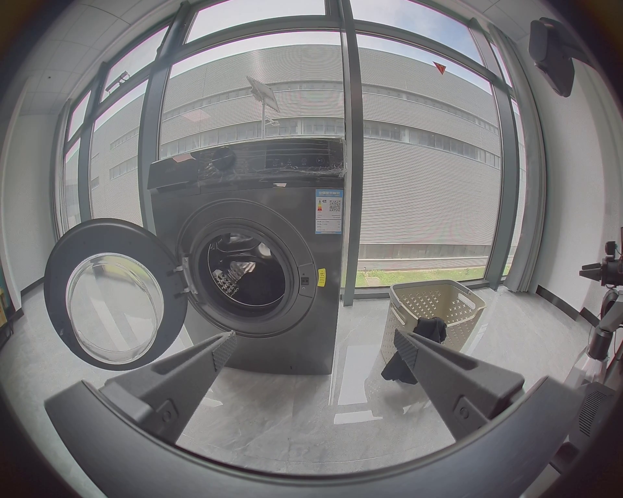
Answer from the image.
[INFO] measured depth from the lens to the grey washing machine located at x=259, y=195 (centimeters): 39.1
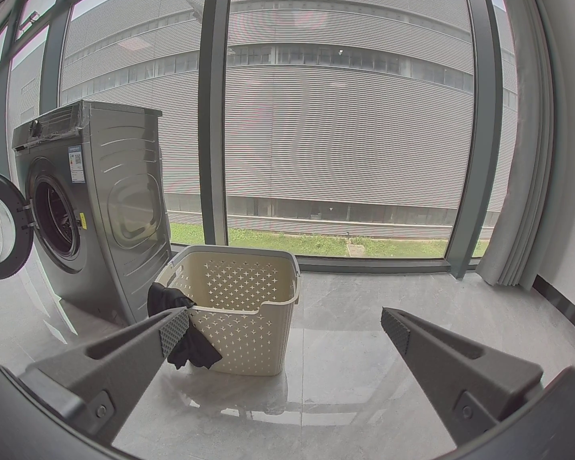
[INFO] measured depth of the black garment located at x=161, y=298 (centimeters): 44.3
